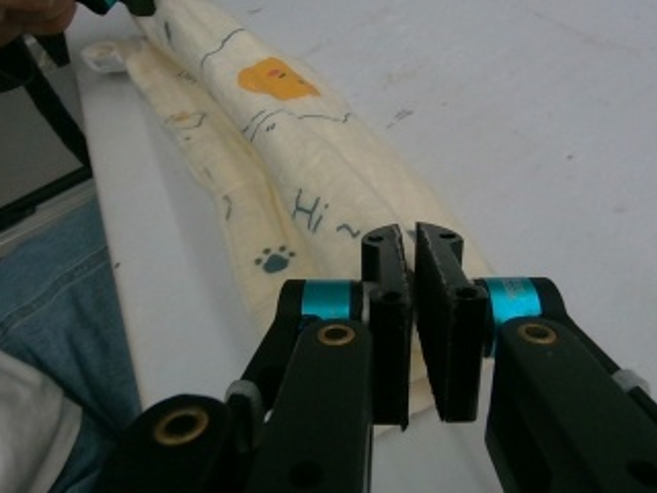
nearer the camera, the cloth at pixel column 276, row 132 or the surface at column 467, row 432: surface at column 467, row 432
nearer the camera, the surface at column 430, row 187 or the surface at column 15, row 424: surface at column 430, row 187
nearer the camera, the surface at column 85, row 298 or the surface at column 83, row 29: surface at column 85, row 298
